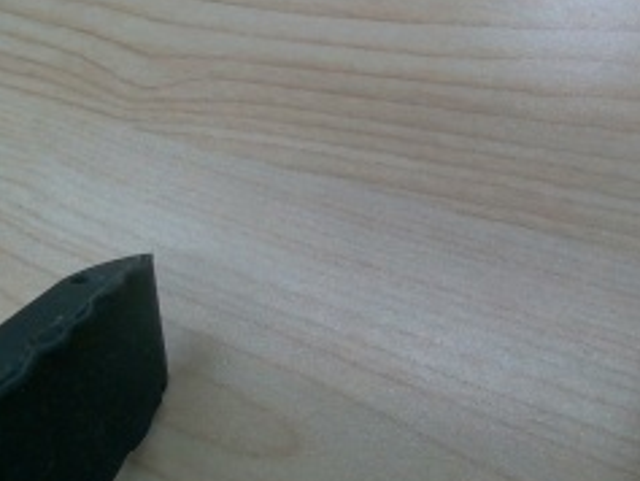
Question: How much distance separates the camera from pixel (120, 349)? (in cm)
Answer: approximately 7.7 cm

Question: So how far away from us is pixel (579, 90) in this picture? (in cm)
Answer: approximately 11.8 cm

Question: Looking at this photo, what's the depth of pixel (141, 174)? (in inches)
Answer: approximately 4.7 in

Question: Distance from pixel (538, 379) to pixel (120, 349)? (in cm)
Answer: approximately 6.4 cm

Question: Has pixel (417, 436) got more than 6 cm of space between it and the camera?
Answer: yes

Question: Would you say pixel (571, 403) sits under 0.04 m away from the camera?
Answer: no

